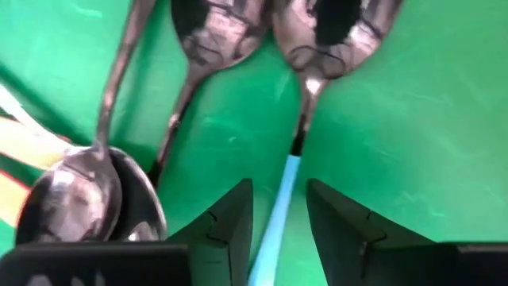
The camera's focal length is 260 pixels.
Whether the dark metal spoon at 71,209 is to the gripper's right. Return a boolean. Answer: False
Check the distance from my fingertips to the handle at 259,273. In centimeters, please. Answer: 4.0 centimeters
